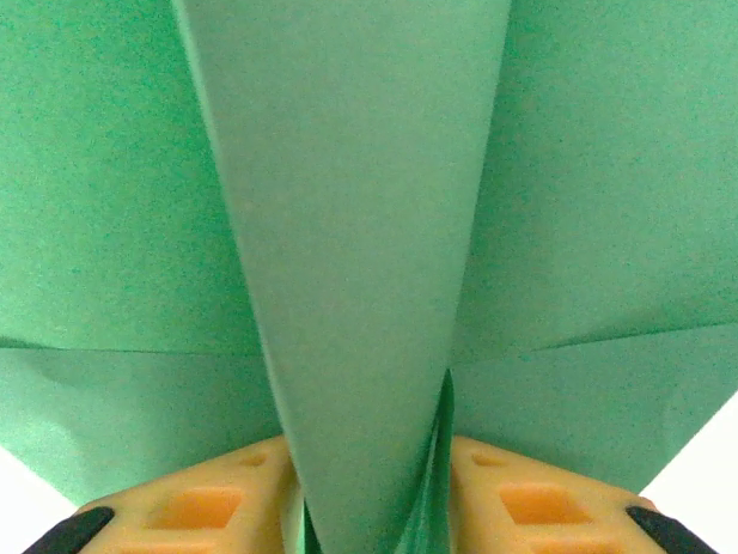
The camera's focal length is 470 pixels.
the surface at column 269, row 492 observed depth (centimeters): 6.9
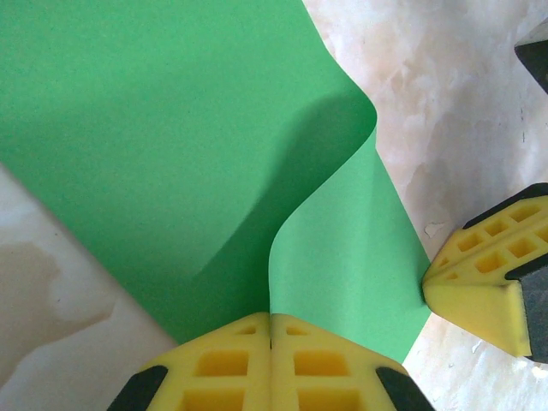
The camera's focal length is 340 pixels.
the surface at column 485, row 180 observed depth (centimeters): 18.2
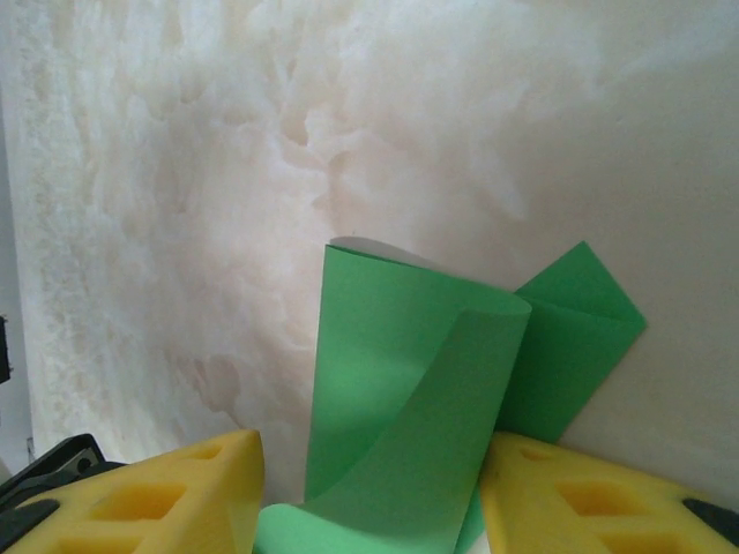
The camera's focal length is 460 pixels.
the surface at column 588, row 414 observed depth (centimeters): 8.1
